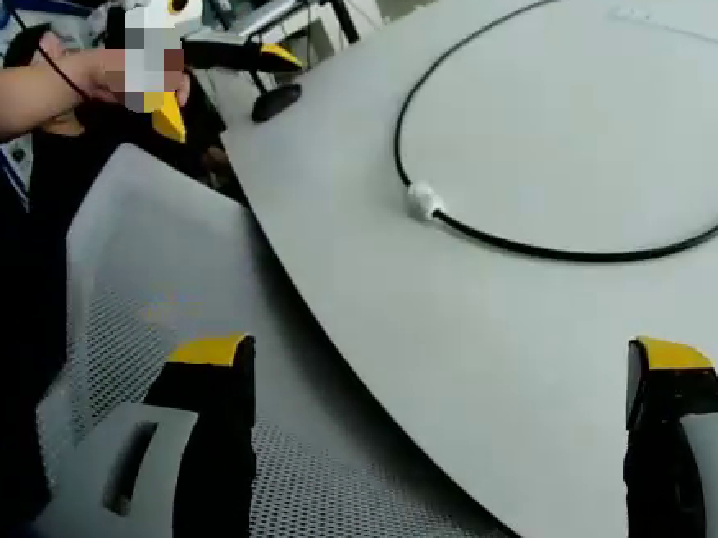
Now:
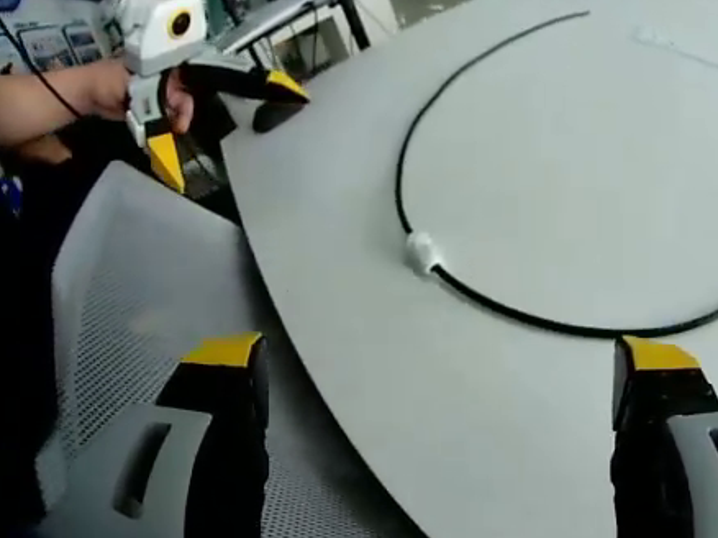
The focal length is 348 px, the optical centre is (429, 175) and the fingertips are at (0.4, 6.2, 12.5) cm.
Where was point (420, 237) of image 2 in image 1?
[420, 186]
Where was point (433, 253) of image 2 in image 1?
[434, 200]
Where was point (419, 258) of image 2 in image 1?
[420, 205]
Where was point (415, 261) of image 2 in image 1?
[416, 209]
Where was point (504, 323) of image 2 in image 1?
[503, 256]
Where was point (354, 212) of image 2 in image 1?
[355, 176]
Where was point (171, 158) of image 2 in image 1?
[172, 111]
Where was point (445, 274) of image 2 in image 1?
[446, 218]
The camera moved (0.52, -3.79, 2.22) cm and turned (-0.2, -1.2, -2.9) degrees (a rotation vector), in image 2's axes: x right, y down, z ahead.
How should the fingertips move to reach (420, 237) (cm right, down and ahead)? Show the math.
Match in image 1: (420, 186)
Lens distortion: small
Corrected for the turn = (420, 186) rotated by (0.2, 1.2, 2.9) degrees = (427, 184)
Disparity in y = 184 − 237 = -53 px
Pixels from centre = 184 − 175 = 9 px
Depth = (focal length × move down − pixels from centre × move ahead) ÷ disparity = (348 × (-3.79) − 9 × 2.22) ÷ (-53) = (-1318.92 − 19.98) ÷ (-53) = -1338.9 ÷ (-53) = 25.3 cm
Right of the camera = (x − centre x) × depth ÷ focal length = (420 − 429) × 25.3 ÷ 348 = -0.7 cm
Down from the camera = (y − centre y) × depth ÷ focal length = (237 − 175) × 25.3 ÷ 348 = 4.5 cm
From the fingertips = (right, down, depth) − fingertips = (-0.7, 4.5, 25.3) − (0.4, 6.2, 12.5) = (-1.1, -1.7, 12.8) cm
Between the fingers? no
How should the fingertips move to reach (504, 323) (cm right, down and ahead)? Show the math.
Match in image 1: (503, 256)
Lens distortion: too large to triangulate
Depth by eye ≈ 20.1 cm
Right of the camera ≈ 4.7 cm
Down from the camera ≈ 9.3 cm
From the fingertips = (right, down, depth) − fingertips = (4.7, 9.3, 20.1) − (0.4, 6.2, 12.5) = (4.3, 3.1, 7.6) cm
Between the fingers? no
